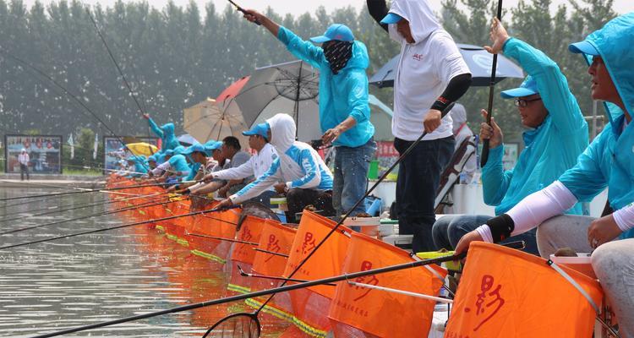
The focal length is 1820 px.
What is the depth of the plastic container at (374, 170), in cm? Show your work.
Opposite edges: (374, 159), (372, 179)
Physical span: about 37.2 cm
Span in the image = sqrt((374 - 372)^2 + (179 - 159)^2) = 20 px
Distance from the camera = focal length * physical span / span in the image = 1820 * 37.2 / 20 = 3385.2 cm
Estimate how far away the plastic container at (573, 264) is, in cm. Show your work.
Opposite edges: (550, 255), (595, 273)
Physical span: about 16.2 cm
Span in the image = sqrt((595 - 550)^2 + (273 - 255)^2) = 48 px
Distance from the camera = focal length * physical span / span in the image = 1820 * 16.2 / 48 = 614.2 cm
